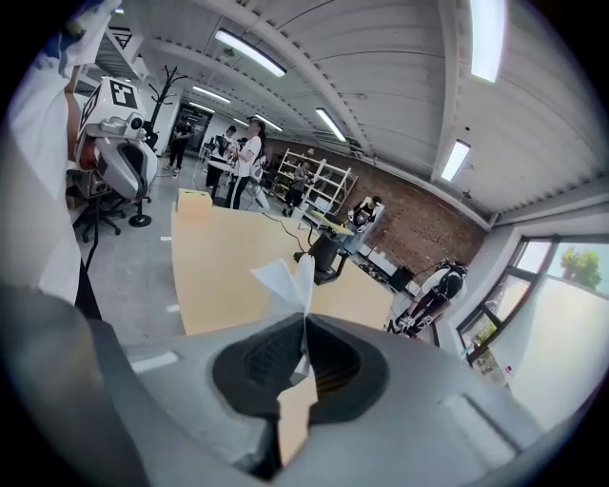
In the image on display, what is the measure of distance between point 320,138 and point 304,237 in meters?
4.92

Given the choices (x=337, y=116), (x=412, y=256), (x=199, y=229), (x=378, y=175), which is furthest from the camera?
(x=378, y=175)

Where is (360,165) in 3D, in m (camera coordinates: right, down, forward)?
(1.698, -2.458, 4.020)

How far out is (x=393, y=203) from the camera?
349.4cm

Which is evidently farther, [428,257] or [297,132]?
[297,132]

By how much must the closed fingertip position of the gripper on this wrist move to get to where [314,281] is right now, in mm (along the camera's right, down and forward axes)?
(43, 107, 486)

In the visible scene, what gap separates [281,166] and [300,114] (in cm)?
209.3

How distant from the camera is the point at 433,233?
288.3cm

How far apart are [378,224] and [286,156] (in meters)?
4.34

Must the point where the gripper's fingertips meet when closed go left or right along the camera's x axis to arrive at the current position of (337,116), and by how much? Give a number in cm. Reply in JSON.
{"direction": "right", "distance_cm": 73.8}

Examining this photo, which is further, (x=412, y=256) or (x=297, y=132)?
(x=297, y=132)

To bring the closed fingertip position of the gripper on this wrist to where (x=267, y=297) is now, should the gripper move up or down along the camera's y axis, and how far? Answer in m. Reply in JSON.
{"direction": "down", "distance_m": 0.113}

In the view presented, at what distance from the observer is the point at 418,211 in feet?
10.22

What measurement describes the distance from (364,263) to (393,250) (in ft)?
2.82

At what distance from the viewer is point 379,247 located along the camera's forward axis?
3750mm

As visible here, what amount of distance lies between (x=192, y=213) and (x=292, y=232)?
60.4cm

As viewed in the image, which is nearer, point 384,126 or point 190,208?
point 190,208

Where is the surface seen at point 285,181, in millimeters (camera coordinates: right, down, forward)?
(-720, -2222, 4865)

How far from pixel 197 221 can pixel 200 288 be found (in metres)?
0.39

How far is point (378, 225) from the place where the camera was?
375.6cm

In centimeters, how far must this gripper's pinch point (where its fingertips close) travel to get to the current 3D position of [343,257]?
52.8

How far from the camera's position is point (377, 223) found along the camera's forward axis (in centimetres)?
376.7

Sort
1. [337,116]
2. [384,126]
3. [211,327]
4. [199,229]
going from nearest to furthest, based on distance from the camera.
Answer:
[211,327] → [199,229] → [384,126] → [337,116]

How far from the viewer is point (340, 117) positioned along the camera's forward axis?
265.3 cm

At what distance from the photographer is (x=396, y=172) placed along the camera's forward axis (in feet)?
10.66

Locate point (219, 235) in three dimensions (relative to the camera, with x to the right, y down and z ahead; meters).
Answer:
(-0.371, -0.033, 0.559)

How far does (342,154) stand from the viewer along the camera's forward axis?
436.3 centimetres
